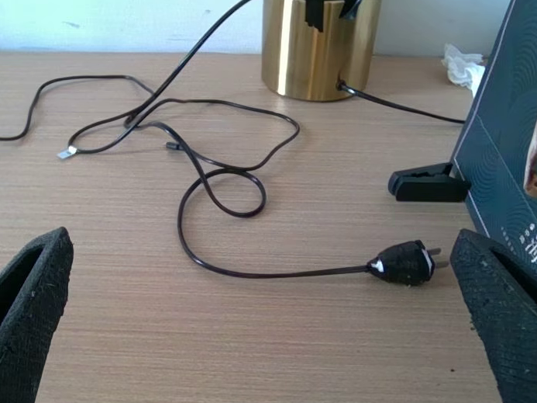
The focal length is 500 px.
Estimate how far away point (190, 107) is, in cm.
53.2
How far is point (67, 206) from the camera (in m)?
0.428
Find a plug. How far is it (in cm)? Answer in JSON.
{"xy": [405, 265], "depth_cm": 34.9}
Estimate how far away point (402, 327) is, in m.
0.335
